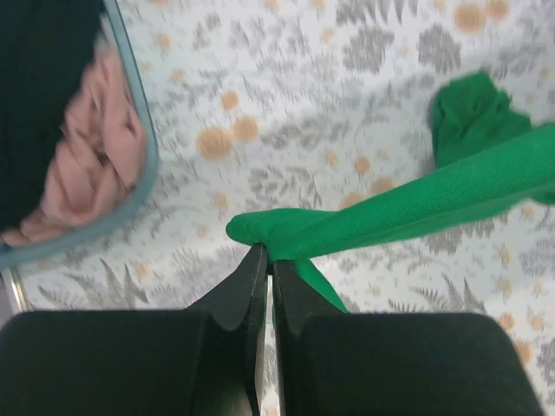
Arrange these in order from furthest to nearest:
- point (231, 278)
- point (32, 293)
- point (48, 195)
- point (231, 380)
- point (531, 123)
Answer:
point (531, 123) → point (32, 293) → point (48, 195) → point (231, 278) → point (231, 380)

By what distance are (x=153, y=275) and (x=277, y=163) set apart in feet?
0.615

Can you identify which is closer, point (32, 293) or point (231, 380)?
point (231, 380)

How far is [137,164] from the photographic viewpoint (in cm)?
31.0

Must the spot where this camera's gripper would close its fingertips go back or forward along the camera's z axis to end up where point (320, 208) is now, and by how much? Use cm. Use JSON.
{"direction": "forward", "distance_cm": 24.3}

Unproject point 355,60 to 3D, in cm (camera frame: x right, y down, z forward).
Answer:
(10.3, -18.3, 41.1)

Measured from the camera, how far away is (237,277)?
0.103m

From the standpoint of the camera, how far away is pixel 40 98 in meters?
0.286

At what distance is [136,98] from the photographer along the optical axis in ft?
1.036

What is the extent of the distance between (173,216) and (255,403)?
328 millimetres

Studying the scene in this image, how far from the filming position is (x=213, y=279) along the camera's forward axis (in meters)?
0.380

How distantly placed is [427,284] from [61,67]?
0.433m

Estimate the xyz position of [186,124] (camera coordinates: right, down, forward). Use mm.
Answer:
(-97, -100, 392)

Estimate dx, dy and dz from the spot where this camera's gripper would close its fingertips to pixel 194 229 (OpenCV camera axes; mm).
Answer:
(-84, 2, 234)

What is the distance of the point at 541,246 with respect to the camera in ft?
1.332

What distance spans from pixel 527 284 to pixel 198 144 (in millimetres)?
424

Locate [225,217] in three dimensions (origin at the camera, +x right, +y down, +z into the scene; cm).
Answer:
(-5.1, 0.8, 38.6)

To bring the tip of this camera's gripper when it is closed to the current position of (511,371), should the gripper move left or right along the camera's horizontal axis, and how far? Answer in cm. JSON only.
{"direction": "right", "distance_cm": 2.3}

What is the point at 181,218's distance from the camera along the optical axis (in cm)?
38.3

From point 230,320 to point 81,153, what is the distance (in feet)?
0.938

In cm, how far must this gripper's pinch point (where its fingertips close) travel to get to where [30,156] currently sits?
26.1

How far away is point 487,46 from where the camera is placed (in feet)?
1.388

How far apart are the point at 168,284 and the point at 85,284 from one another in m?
0.091

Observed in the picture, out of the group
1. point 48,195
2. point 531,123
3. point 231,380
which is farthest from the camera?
point 531,123

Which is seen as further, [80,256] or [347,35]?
[347,35]

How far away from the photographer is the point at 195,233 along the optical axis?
0.383 metres

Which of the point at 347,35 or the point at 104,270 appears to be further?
the point at 347,35
